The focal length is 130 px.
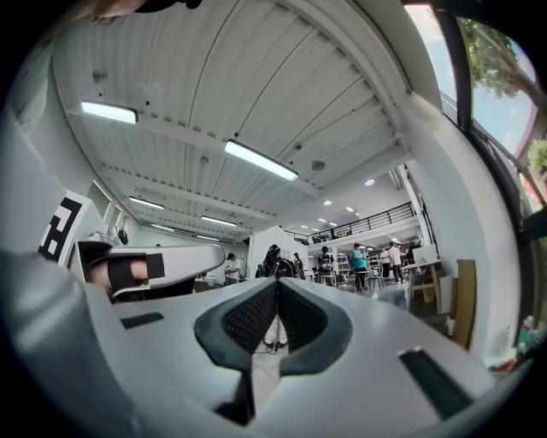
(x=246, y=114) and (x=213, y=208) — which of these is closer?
(x=246, y=114)

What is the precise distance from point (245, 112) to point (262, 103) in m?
0.248

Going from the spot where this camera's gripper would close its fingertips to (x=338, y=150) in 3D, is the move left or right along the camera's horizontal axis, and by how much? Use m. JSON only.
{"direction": "right", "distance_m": 0.996}

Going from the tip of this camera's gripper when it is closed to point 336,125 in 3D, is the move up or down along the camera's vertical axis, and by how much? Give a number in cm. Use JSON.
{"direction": "up", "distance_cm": 128.2}

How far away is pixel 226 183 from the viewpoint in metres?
2.711

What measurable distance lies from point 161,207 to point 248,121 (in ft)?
11.992

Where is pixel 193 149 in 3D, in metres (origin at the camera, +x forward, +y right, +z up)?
(1.801, -1.422, 1.122)

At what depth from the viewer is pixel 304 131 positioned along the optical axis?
1.582 meters

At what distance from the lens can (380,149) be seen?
5.540 ft

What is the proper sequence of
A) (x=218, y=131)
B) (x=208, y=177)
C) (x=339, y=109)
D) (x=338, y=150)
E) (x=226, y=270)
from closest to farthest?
(x=339, y=109), (x=218, y=131), (x=338, y=150), (x=208, y=177), (x=226, y=270)

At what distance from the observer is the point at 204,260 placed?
0.331ft

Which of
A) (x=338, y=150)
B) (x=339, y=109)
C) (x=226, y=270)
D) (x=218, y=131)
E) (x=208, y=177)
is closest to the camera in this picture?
(x=339, y=109)

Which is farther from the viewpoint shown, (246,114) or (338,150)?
(338,150)

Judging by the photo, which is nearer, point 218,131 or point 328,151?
point 218,131

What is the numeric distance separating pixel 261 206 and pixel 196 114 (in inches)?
108.01

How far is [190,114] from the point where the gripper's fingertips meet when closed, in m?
2.148

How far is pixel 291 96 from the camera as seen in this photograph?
1150mm

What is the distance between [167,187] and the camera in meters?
2.663

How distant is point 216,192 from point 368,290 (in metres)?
5.331

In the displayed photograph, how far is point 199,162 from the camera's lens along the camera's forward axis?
81.69 inches

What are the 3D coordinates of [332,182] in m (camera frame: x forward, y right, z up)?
(2.609, 1.162, 0.716)

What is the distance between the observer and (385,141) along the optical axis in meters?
1.536

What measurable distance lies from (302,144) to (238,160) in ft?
3.674

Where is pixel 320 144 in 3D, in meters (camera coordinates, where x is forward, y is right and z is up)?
(1.767, 0.654, 1.095)

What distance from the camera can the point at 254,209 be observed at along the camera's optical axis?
388.8cm

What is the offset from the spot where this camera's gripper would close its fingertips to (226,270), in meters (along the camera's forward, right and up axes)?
(3.604, -1.597, -1.670)

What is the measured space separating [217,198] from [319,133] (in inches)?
113.01
